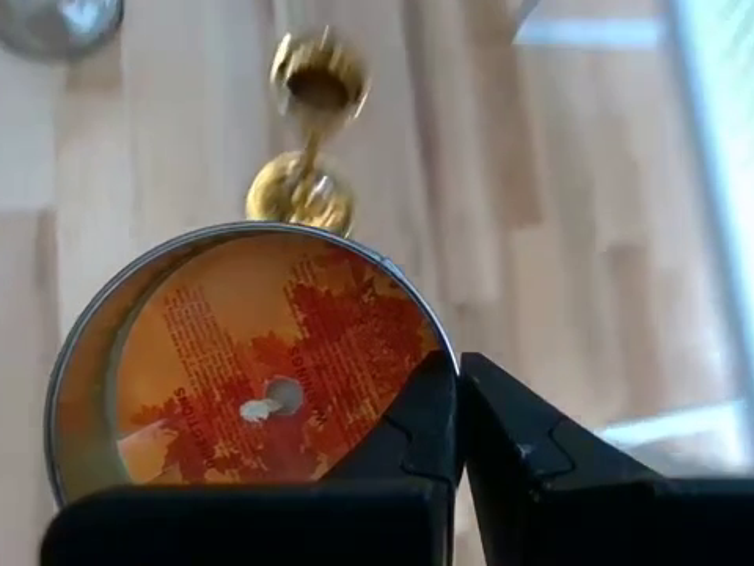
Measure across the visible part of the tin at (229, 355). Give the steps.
Real size ≈ 8.4 cm
Edge pixels: (53, 373), (445, 334)
Size in the image = √((445 − 53)² + (373 − 334)²) = 394 px
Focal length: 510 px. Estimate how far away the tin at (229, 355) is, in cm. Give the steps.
Distance from the camera = focal length × real size ÷ size in the image = 510 × 8.4 ÷ 394 = 10.9 cm
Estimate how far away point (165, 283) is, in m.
0.118
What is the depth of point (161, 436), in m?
0.119
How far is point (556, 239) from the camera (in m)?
0.366
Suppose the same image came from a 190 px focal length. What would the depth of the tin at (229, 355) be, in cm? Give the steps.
Distance from the camera = focal length × real size ÷ size in the image = 190 × 8.4 ÷ 394 = 4.1 cm
